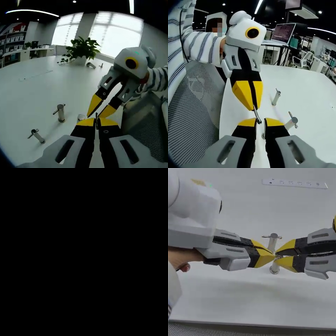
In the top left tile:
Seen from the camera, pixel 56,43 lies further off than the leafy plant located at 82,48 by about 96.8 in.
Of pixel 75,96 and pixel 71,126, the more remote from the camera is pixel 75,96.
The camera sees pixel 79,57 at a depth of 32.3 in.
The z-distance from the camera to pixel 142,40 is 55.4 in.
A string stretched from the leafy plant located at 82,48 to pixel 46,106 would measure 28.7 in.
